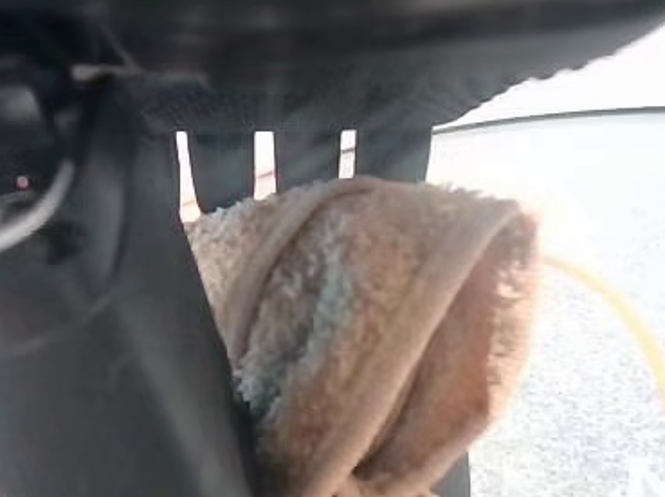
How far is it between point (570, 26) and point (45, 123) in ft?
0.168

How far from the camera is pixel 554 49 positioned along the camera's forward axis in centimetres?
6.0

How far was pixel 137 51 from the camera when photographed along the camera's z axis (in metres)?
0.053

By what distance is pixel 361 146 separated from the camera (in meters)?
0.098

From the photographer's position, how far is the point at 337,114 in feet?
0.236

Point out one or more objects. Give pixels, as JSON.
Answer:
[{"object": "folded cloth", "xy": [372, 373]}]

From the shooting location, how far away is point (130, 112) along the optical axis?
0.191 feet

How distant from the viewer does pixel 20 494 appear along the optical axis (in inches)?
2.49

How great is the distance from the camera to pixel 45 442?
60mm

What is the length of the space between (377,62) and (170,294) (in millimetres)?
34

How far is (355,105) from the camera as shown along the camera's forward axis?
69 millimetres

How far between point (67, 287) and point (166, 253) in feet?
0.044

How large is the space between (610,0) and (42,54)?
53 mm

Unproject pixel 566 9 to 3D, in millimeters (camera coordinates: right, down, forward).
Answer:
(21, -22, 55)

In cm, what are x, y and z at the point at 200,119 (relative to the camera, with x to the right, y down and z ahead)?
(-1.6, -1.6, 6.6)
